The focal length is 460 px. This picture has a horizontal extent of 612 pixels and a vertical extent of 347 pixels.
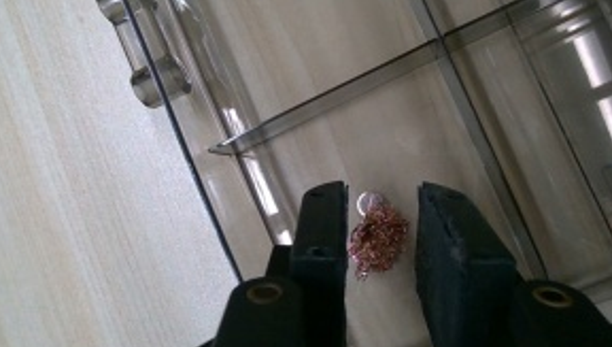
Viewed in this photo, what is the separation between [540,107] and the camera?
122 millimetres

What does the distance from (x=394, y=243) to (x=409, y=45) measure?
0.056m

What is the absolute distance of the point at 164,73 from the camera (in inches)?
4.86

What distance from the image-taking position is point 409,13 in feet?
0.425

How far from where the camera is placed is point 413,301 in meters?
0.128

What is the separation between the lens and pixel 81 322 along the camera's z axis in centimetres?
14.8

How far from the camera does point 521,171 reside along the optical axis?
0.123 metres

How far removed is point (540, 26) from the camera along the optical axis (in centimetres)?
12.2

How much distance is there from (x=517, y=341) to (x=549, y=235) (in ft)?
0.226

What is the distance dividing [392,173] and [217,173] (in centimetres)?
5.2

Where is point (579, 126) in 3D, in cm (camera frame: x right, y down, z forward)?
(7.4, -1.3, 12.0)

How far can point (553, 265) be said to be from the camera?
0.396ft

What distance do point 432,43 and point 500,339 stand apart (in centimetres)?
8.5

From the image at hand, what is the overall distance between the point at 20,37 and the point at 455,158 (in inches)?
5.55

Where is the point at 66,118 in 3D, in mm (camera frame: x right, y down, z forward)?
(-75, -17, 150)

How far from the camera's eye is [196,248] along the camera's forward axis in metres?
0.141

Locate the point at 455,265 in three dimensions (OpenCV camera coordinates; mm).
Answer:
(24, 15, 72)

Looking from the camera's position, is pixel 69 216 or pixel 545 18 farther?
pixel 69 216
